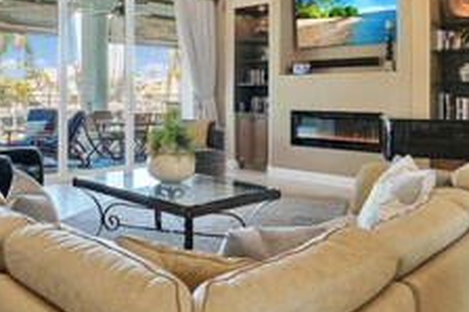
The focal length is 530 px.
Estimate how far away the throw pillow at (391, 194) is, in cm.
233.0
